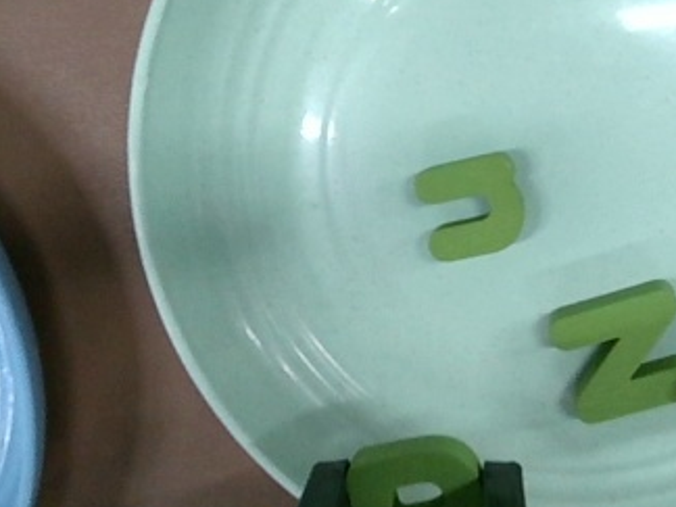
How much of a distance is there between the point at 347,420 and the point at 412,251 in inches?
1.82

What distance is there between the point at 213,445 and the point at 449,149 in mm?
108

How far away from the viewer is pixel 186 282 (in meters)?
0.201

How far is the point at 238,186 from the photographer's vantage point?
205 millimetres

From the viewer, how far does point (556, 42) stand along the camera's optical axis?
184 mm

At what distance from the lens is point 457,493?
0.466ft

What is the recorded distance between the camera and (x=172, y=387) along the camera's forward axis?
236mm

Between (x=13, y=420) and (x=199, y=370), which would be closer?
(x=199, y=370)

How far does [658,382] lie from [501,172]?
0.210 feet

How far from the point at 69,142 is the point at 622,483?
169mm

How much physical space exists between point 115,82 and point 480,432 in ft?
0.432

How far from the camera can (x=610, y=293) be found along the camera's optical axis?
19.3cm

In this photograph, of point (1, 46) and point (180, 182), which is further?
point (1, 46)

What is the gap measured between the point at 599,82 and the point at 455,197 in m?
0.044

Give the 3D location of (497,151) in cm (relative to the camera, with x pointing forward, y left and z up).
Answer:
(19.3, -3.9, 2.5)

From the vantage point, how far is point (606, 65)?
18.2 cm

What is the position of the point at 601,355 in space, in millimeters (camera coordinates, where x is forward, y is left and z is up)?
(193, -65, -25)

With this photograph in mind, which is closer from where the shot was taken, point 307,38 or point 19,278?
point 307,38

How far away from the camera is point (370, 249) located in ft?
0.676

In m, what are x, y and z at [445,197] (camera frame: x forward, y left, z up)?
(0.193, -0.026, 0.014)

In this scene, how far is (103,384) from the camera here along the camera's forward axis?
241 mm
